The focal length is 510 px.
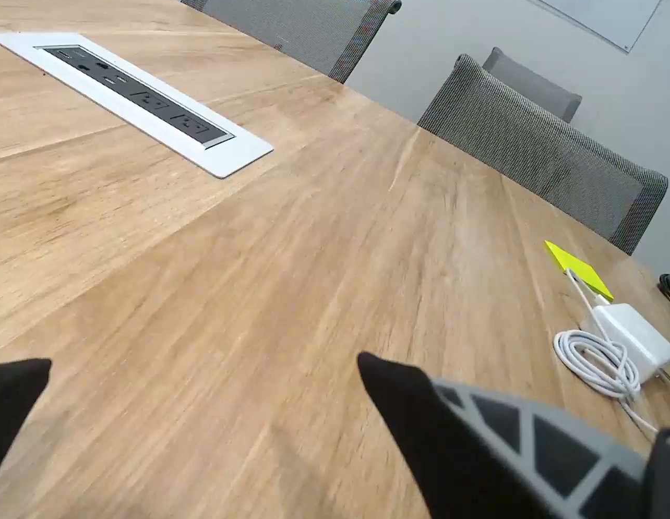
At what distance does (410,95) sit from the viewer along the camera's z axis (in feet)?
8.156

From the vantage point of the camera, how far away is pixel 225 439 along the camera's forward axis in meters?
0.184

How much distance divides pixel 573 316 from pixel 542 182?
494 mm

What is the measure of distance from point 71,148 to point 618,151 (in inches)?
100.03

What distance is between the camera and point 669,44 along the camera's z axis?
2.161 meters

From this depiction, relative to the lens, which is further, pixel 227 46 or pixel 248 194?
pixel 227 46

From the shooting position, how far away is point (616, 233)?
95.0cm

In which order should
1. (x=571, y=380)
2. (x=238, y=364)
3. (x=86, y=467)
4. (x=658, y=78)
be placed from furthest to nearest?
1. (x=658, y=78)
2. (x=571, y=380)
3. (x=238, y=364)
4. (x=86, y=467)

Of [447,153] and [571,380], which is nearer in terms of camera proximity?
[571,380]

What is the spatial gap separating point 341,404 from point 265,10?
1013 mm

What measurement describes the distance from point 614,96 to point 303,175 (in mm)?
2320

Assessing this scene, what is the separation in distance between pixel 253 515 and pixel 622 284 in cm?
68.9

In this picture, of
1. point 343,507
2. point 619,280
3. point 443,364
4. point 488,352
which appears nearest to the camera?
point 343,507

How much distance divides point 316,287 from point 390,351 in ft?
0.180

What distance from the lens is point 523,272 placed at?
531 mm

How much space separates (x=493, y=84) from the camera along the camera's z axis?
36.13 inches

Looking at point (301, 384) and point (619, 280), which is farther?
point (619, 280)

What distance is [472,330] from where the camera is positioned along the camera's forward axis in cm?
36.7

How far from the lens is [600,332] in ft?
1.497

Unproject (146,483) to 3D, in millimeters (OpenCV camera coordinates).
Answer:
(-57, 73, 153)

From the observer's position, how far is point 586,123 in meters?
2.356

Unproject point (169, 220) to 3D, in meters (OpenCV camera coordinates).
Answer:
(-0.092, -0.022, 0.281)

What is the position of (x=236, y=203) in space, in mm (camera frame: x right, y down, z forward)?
(-64, -38, 340)
